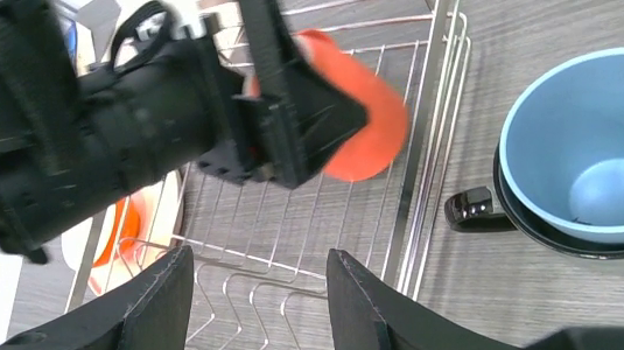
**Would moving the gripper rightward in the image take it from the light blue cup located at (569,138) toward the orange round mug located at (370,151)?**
no

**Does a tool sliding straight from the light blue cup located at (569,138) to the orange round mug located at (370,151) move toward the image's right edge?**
no

